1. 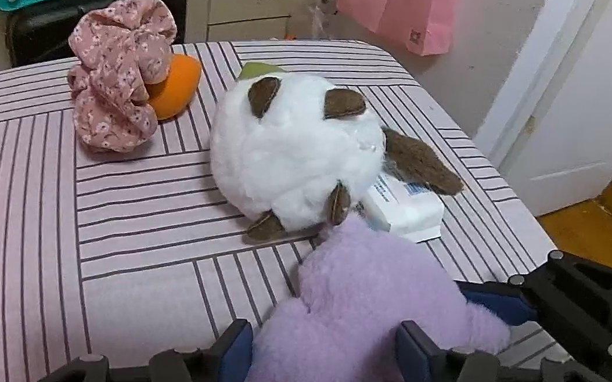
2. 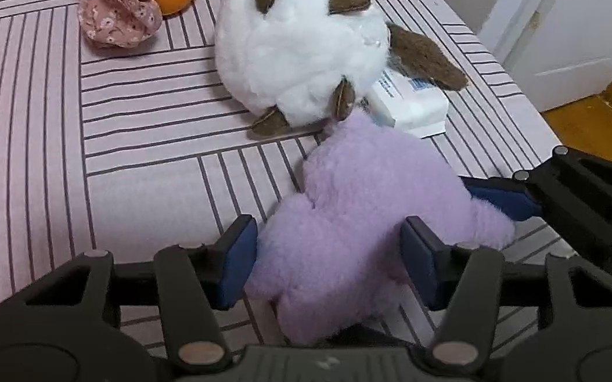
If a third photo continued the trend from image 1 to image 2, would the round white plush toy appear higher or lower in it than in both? higher
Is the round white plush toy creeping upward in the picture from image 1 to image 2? yes
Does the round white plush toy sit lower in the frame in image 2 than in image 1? no
